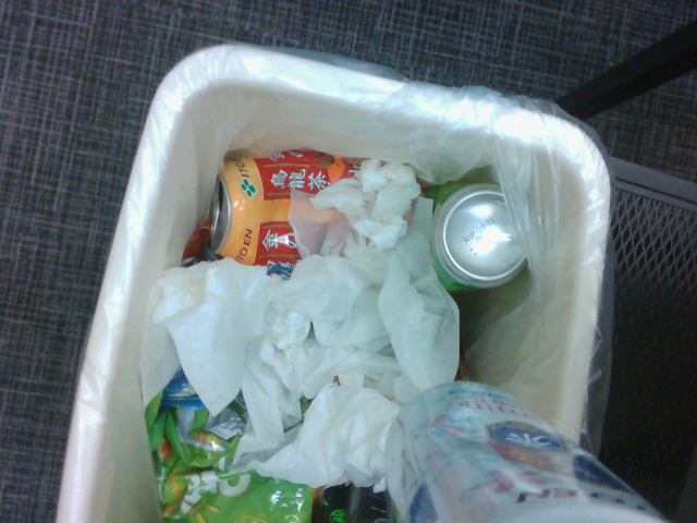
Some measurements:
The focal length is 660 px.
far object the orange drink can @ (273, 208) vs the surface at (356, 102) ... the orange drink can @ (273, 208)
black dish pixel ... not in frame
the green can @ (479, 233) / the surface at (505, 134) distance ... 5.8 cm
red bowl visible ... nope
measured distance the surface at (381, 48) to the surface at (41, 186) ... 35.8 cm
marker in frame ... nope
